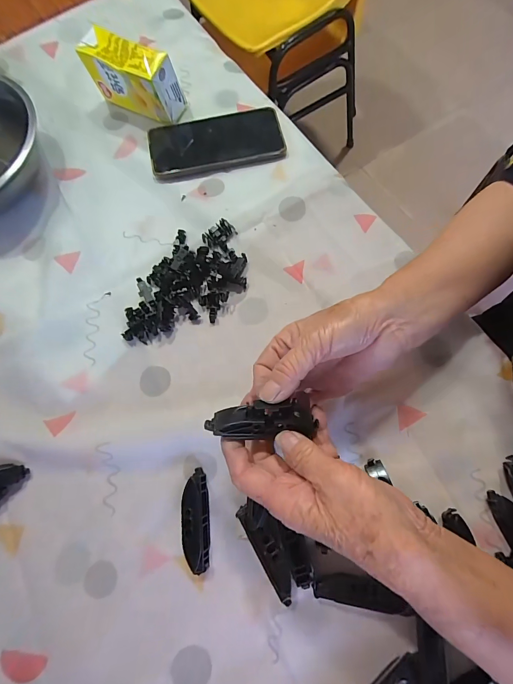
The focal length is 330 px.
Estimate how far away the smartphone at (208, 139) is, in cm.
41.9
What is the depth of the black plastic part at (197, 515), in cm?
29.0
